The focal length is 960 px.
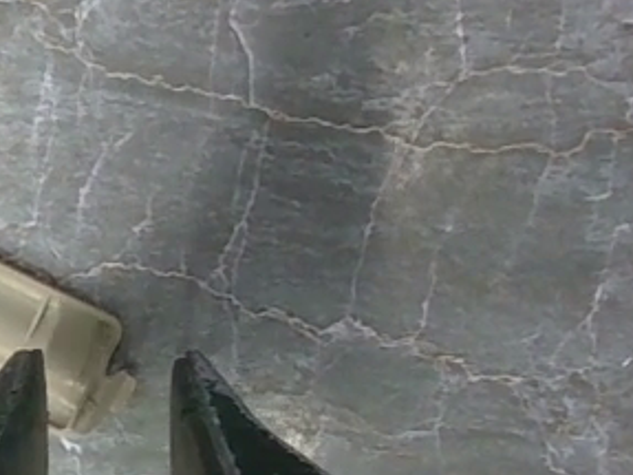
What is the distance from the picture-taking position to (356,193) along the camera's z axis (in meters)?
0.148

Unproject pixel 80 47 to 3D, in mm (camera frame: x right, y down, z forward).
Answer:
(-35, -28, 139)

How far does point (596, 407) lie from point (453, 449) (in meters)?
0.023

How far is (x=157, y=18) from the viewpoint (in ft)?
0.456

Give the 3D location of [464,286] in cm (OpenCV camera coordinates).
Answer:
(2.2, 0.8, 15.4)

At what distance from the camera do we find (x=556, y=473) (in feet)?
0.538

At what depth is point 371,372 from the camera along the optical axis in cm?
15.7

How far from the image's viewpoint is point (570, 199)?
15.0 centimetres

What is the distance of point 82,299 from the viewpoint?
0.496 feet

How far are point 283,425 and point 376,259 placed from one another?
0.032 m

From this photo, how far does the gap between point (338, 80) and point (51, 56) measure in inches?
1.68

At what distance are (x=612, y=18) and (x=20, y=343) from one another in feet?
0.329

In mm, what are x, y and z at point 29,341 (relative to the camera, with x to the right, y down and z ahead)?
(-47, 17, 151)

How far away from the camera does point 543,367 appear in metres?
0.158

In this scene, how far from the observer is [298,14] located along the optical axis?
140 millimetres

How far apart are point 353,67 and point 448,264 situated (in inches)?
1.32

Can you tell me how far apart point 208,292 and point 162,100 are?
31 mm

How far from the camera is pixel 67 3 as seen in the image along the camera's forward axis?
0.451 ft
